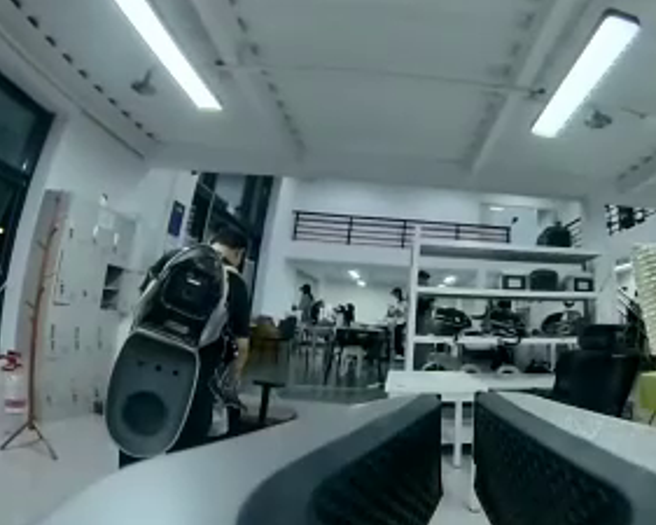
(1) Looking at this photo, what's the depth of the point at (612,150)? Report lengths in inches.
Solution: Close to 106.7 inches.
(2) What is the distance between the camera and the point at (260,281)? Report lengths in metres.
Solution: 6.531 metres, roughly.
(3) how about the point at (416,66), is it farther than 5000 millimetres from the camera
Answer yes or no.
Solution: no
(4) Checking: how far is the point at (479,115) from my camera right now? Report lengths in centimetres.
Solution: About 276.0 centimetres from the camera.
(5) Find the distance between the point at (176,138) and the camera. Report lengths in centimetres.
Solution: Its depth is about 434.0 centimetres.
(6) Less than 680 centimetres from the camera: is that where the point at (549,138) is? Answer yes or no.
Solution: yes
